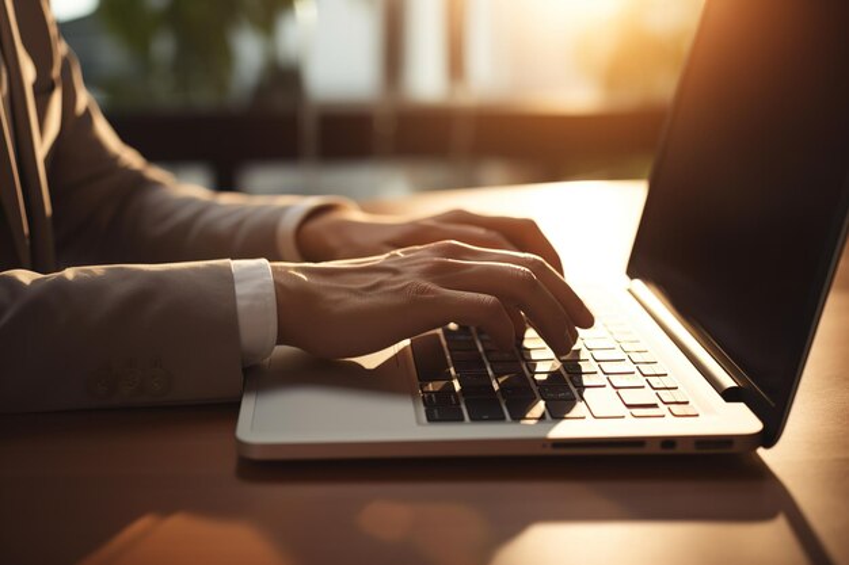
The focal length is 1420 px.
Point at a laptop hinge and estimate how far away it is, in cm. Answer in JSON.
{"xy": [686, 342], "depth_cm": 64.8}
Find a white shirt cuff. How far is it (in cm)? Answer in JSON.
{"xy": [255, 309], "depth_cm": 61.1}
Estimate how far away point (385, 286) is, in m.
0.632
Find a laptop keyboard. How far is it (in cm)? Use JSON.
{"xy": [543, 378], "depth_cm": 60.4}
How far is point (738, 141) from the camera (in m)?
0.662
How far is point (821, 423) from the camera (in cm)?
59.6
